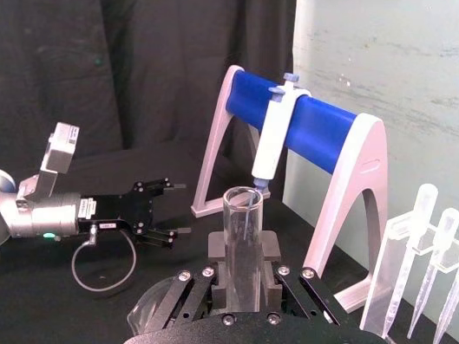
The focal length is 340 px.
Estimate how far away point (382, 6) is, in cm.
71.5
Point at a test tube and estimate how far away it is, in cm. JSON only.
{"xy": [243, 216], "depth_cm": 13.9}
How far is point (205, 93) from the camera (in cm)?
93.4
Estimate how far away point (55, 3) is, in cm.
69.8
